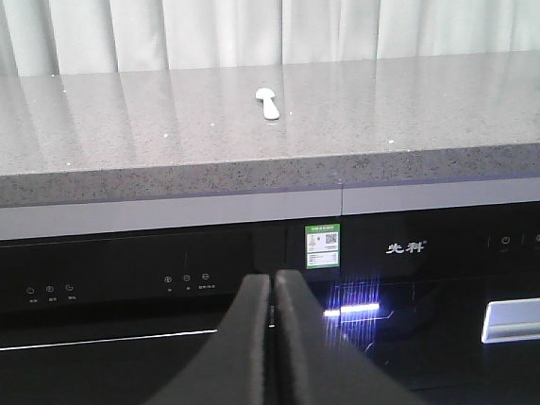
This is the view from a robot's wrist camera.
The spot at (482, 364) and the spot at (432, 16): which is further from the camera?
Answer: The spot at (432, 16).
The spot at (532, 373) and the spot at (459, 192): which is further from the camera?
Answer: The spot at (532, 373).
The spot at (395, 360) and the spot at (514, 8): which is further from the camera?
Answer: The spot at (514, 8).
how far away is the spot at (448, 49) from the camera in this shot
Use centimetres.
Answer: 114.1 centimeters.
